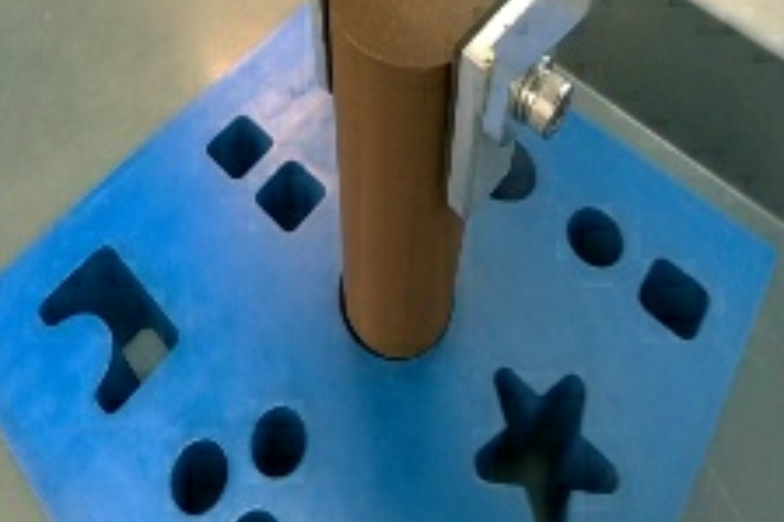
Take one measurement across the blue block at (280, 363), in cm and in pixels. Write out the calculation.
Physical size ≈ 24.9 cm
Edges: (12, 266), (680, 509)
Size in the image = √((680 - 12)² + (509 - 266)²) = 711 px
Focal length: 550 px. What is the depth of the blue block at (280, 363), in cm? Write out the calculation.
Depth = focal length × physical size / size in the image = 550 × 24.9 / 711 = 19.3 cm
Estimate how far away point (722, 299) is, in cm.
20.6
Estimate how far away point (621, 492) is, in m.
0.173
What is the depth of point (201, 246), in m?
0.217
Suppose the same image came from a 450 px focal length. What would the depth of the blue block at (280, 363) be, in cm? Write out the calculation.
Depth = focal length × physical size / size in the image = 450 × 24.9 / 711 = 15.8 cm
